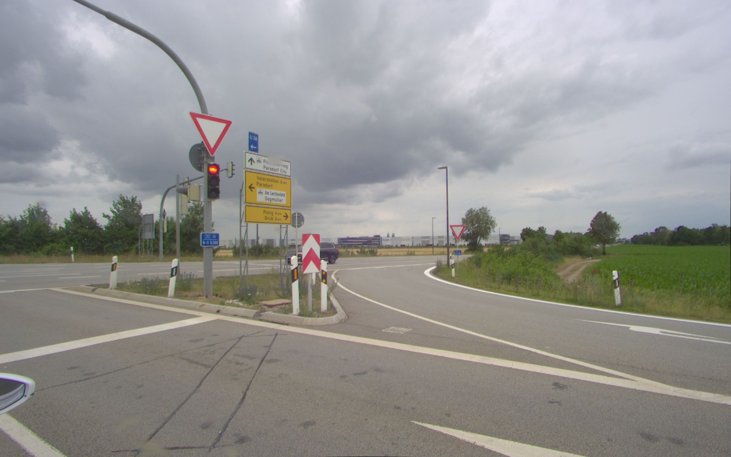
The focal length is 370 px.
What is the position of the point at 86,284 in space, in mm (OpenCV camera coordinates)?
(-9113, 1540, 12205)

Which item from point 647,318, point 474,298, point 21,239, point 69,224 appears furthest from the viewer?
point 69,224

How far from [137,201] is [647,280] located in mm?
48435

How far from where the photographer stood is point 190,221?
3998cm

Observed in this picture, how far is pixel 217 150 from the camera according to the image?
9.93 metres

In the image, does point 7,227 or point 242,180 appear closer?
point 242,180

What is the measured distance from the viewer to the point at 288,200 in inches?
543

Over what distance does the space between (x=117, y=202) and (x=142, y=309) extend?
39802 millimetres

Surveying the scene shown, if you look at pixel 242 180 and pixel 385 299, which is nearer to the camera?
pixel 385 299

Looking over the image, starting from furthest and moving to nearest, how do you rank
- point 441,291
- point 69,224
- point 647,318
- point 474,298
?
point 69,224 > point 441,291 > point 474,298 > point 647,318

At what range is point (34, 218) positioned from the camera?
3727 centimetres

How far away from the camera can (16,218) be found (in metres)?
37.7

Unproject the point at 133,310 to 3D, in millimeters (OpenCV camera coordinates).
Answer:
(-4970, 1546, 7979)

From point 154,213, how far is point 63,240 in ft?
48.4

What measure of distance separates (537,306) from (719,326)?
141 inches

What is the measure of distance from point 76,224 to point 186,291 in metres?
37.6

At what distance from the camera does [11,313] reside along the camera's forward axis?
24.9 ft

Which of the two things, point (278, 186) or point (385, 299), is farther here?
point (278, 186)

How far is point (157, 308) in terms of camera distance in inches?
322

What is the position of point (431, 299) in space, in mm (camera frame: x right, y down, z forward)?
(1890, 1770, 10751)

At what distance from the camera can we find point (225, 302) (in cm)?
831

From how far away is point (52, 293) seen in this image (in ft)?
34.7

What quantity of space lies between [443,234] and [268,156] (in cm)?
1623
